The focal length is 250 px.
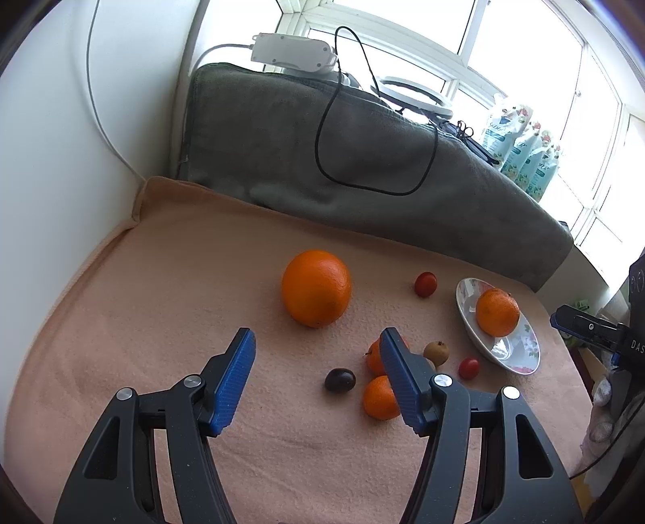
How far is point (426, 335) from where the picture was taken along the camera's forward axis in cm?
25.7

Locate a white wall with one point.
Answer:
[81, 161]

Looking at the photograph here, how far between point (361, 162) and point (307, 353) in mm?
232

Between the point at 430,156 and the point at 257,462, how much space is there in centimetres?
37.3

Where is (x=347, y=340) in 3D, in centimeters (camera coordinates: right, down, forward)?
(2.7, 6.8, 22.4)

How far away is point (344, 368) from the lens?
0.609 feet

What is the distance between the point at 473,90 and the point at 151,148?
1.237 m

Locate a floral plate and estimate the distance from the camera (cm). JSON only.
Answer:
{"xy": [520, 355], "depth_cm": 25.2}

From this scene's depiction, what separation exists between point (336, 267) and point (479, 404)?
6.53 inches

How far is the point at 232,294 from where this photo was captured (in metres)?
0.224

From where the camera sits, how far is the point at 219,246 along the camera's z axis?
26.5cm

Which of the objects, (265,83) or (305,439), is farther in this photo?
(265,83)

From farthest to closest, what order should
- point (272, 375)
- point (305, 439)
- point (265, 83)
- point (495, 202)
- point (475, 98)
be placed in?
point (475, 98)
point (495, 202)
point (265, 83)
point (272, 375)
point (305, 439)

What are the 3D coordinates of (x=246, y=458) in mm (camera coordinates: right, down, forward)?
(-46, 123, 120)

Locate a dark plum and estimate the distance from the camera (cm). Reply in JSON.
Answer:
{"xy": [340, 380], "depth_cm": 17.5}

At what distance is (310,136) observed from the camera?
0.272m

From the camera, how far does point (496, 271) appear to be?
0.420 m

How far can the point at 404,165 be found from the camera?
0.961ft

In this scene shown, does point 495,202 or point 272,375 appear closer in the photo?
point 272,375

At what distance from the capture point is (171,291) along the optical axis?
20.1 centimetres
